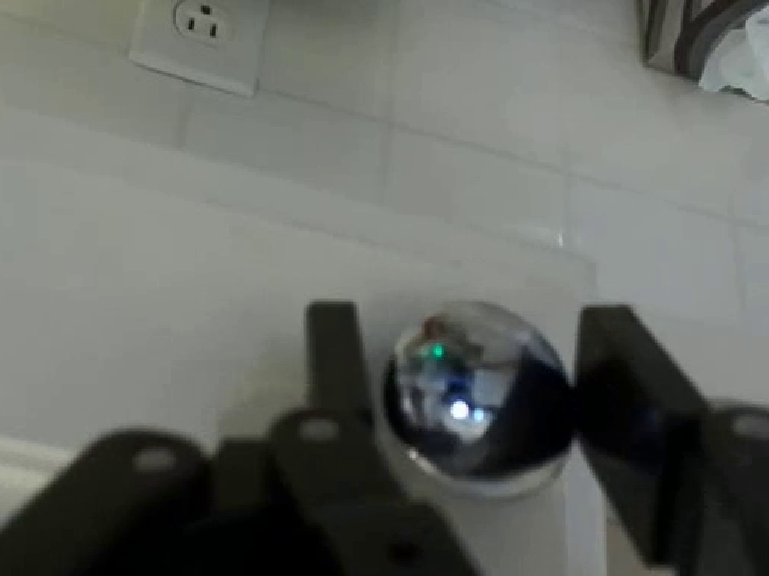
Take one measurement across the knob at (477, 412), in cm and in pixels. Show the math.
Real span ≈ 2.9 cm
Edge pixels: (477, 303), (477, 487)
Span in the image = 487 - 303 = 184 px
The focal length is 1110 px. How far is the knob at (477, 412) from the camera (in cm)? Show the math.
Depth = focal length × real span / span in the image = 1110 × 2.9 / 184 = 17.5 cm
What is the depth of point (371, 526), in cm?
10.0
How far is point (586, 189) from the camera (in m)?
0.649
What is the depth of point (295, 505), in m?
0.111
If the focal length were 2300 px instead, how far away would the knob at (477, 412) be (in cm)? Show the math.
Depth = focal length × real span / span in the image = 2300 × 2.9 / 184 = 36.2 cm
